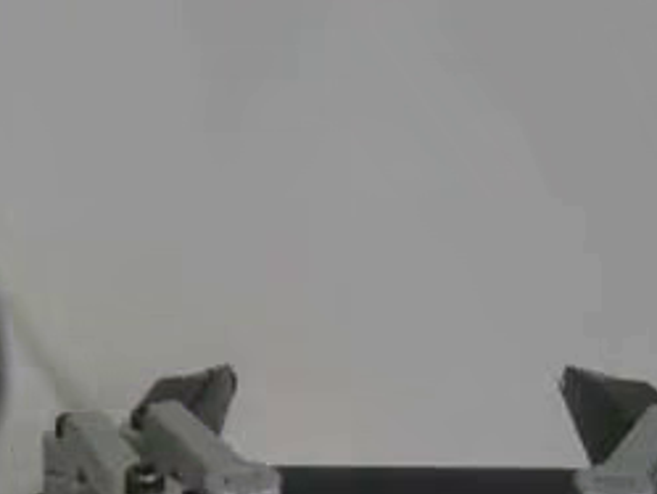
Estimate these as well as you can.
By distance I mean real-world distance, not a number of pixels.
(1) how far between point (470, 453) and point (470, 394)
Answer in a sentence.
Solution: The Euclidean distance from point (470, 453) to point (470, 394) measures 2.9 cm.
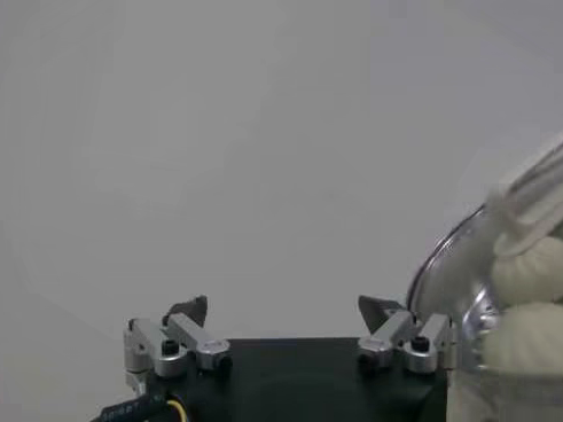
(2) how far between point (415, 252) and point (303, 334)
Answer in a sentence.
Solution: The Euclidean distance from point (415, 252) to point (303, 334) measures 21.3 cm.
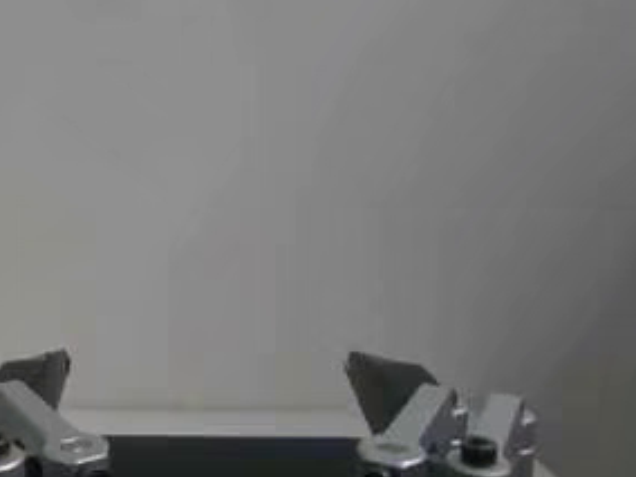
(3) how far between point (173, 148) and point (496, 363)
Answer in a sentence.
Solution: The Euclidean distance from point (173, 148) to point (496, 363) measures 34.0 cm.
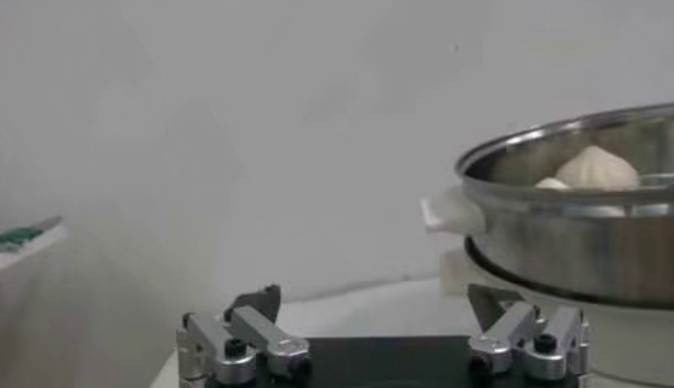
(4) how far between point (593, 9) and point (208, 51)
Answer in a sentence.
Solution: The Euclidean distance from point (593, 9) to point (208, 51) measures 53.6 cm.
